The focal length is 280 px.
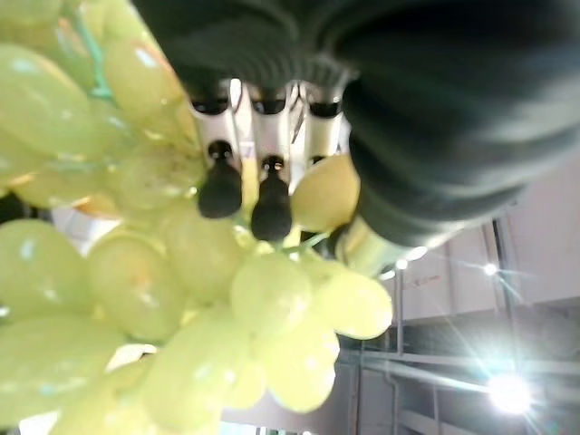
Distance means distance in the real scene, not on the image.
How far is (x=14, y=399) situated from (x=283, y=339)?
0.072 m

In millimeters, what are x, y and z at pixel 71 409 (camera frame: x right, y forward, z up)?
(-61, 78, -48)

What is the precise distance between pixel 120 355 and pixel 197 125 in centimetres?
7.9

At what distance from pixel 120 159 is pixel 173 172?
0.018 m

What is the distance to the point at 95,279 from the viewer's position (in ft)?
0.292

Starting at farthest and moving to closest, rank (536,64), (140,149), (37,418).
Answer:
(140,149), (37,418), (536,64)

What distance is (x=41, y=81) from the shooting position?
0.249 ft

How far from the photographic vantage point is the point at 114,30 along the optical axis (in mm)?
98

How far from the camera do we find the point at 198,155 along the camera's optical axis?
104 millimetres

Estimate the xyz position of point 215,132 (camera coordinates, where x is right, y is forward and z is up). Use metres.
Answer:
(-0.028, 0.100, 0.036)

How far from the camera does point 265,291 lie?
9.5 cm

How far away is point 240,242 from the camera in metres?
0.112

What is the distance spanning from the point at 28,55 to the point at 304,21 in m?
0.077

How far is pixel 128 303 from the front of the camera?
8.9 cm

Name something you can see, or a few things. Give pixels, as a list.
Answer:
- grapes (181, 300)

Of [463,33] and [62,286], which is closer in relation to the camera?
[463,33]

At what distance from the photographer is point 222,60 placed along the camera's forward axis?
0.226 feet

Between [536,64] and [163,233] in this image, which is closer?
[536,64]
